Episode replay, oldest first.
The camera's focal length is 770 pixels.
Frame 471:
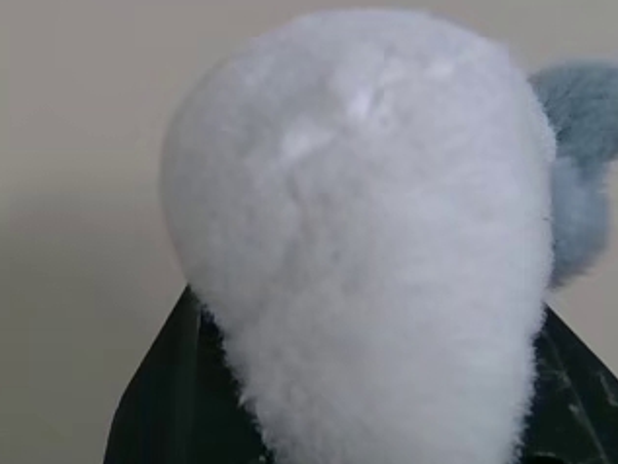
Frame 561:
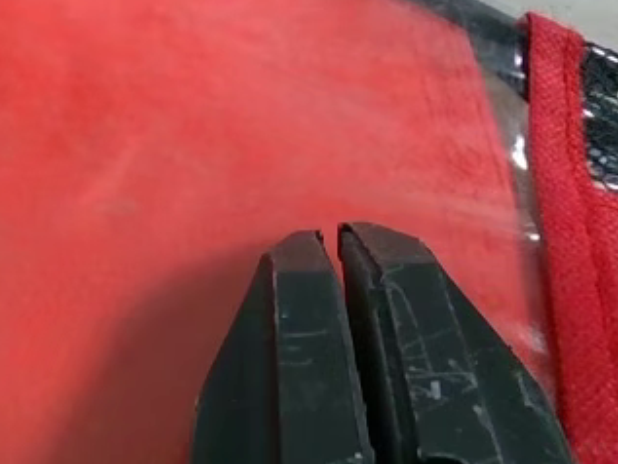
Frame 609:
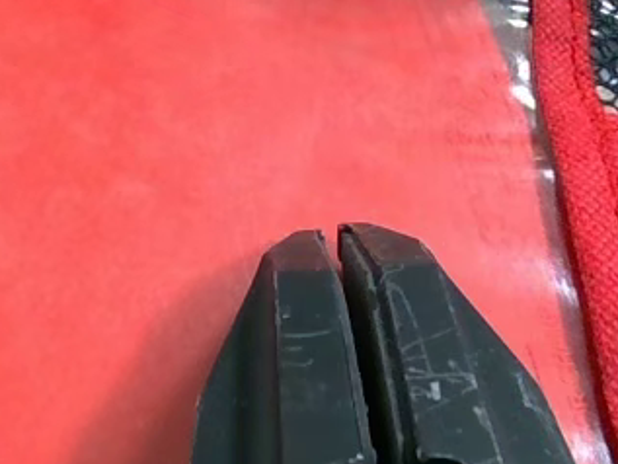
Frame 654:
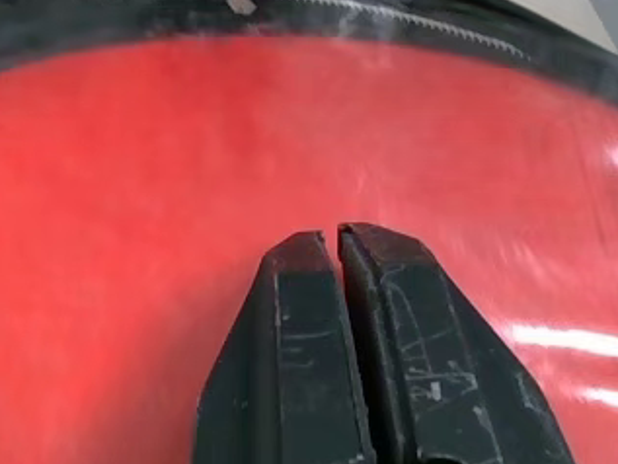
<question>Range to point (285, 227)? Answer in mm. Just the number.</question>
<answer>115</answer>
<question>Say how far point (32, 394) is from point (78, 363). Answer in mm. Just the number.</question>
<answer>7</answer>
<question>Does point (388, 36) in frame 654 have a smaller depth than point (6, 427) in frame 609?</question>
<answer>No.</answer>
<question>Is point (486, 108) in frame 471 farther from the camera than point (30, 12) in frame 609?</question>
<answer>No.</answer>
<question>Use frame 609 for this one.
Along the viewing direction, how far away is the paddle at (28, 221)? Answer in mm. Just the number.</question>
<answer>105</answer>
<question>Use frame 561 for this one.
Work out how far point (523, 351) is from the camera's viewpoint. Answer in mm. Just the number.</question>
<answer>111</answer>
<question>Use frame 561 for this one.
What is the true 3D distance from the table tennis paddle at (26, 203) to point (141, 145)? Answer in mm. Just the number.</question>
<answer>19</answer>
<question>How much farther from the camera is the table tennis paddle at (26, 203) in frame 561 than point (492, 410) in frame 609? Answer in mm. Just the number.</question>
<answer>37</answer>
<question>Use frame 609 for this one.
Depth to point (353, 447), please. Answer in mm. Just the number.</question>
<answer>62</answer>
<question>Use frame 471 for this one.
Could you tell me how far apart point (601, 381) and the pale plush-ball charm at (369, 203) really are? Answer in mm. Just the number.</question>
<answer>26</answer>
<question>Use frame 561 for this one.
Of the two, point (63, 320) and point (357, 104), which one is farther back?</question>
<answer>point (357, 104)</answer>
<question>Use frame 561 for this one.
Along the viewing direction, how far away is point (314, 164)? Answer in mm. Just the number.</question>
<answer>120</answer>
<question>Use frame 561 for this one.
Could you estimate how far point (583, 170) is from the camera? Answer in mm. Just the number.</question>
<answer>131</answer>
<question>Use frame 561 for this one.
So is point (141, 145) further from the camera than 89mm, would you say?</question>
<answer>Yes.</answer>
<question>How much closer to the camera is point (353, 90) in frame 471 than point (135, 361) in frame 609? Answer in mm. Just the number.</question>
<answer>30</answer>
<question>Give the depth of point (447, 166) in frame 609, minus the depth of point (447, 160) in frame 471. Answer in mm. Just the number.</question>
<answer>56</answer>
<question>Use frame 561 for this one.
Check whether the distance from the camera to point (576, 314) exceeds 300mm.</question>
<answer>No.</answer>
